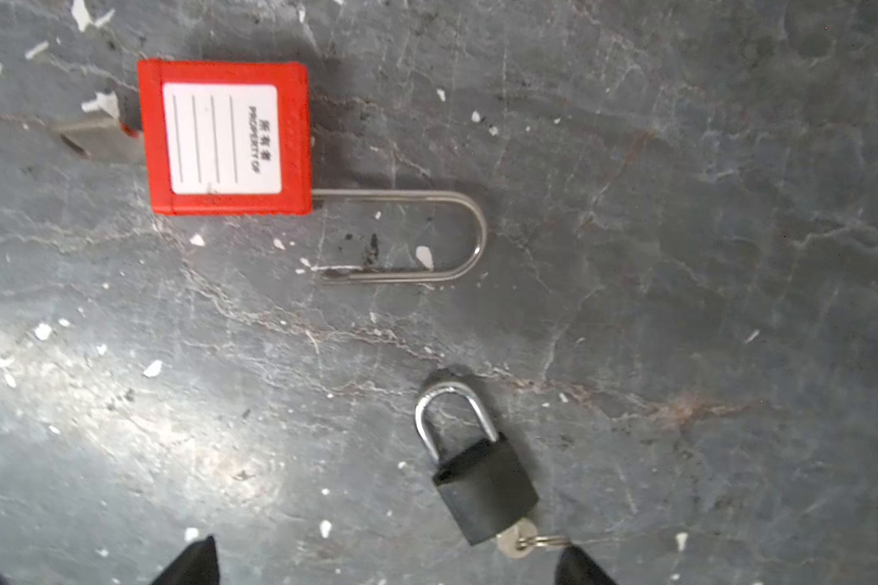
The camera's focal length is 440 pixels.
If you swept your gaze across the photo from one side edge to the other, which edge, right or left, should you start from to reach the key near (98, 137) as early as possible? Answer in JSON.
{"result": "left"}
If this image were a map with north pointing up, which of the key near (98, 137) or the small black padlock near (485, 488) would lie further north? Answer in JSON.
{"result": "the key"}
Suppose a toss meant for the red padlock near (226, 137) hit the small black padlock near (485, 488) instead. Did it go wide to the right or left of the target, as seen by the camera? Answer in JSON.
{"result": "right"}
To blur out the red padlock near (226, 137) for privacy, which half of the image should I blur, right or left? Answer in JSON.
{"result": "left"}
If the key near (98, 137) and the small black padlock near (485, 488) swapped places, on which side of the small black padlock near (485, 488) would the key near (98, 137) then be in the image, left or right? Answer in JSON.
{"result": "right"}
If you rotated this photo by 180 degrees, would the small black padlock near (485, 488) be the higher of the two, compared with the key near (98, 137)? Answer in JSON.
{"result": "yes"}
